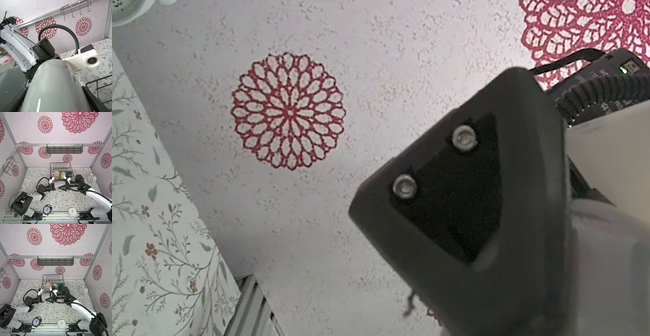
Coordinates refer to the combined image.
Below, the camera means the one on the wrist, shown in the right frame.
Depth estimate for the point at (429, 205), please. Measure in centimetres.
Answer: I'd estimate 13.1 cm.
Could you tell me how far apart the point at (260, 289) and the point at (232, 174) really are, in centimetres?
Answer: Just about 18.7 cm.
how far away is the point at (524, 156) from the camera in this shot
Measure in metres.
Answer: 0.105 m from the camera.
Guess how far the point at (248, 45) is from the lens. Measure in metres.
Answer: About 0.672 m from the camera.
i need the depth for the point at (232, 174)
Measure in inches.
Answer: Looks like 28.2 in.
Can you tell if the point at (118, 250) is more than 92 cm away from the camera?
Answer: no
